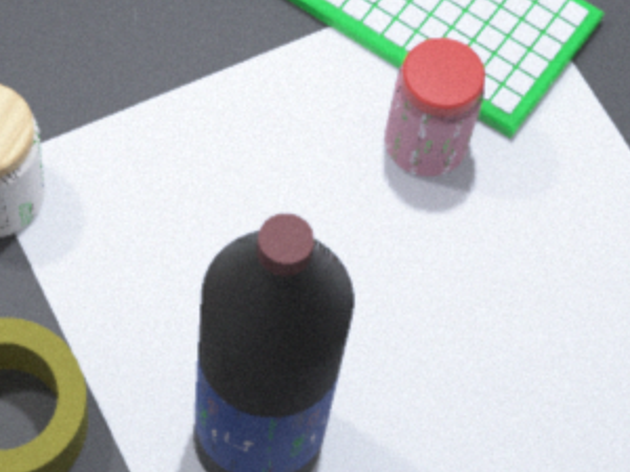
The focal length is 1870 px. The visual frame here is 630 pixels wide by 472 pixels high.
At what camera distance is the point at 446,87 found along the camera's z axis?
128.6cm

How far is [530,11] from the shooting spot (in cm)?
142.0

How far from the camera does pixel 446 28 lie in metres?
1.41

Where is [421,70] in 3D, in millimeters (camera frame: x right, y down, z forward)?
(73, -114, 1290)

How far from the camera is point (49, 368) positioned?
4.067 feet

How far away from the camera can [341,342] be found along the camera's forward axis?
1061 millimetres

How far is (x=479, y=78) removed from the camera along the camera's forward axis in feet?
4.24

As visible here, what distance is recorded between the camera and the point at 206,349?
108.3 centimetres

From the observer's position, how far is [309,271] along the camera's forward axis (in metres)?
1.02

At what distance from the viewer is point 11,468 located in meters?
1.20
